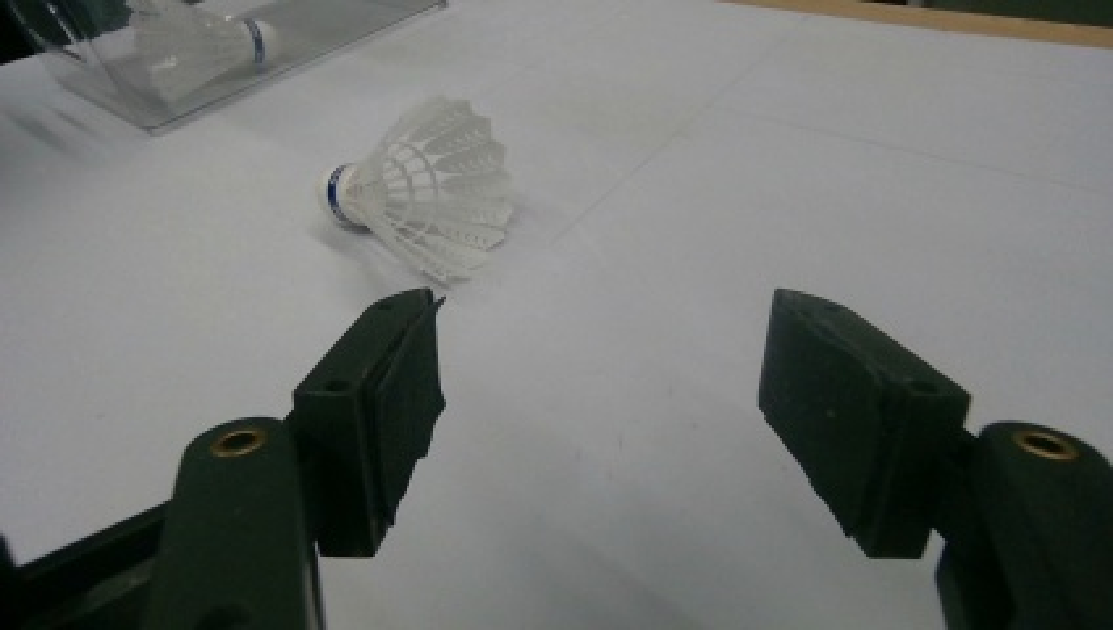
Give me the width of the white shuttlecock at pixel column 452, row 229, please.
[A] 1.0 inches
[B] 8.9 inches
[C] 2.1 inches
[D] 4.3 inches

C

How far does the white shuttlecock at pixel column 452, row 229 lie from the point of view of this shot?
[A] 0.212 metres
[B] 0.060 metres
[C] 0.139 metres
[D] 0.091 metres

A

